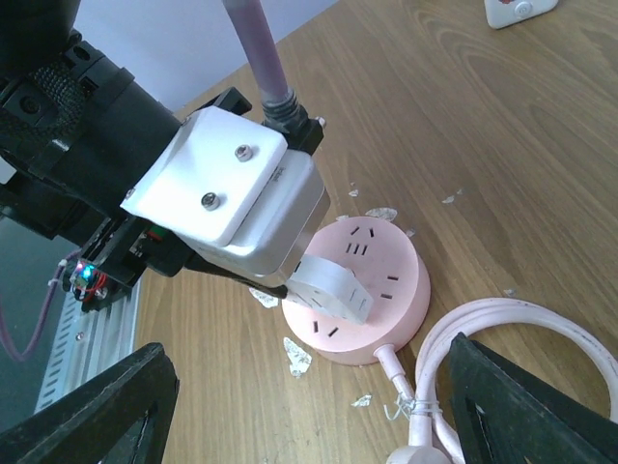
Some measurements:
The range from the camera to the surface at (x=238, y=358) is 0.299 meters.
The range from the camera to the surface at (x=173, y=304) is 0.372 meters.
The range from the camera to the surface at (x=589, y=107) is 0.269 meters.
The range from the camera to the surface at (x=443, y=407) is 0.212 meters.
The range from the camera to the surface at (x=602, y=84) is 0.274 meters.
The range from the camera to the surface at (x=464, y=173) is 0.290 meters.
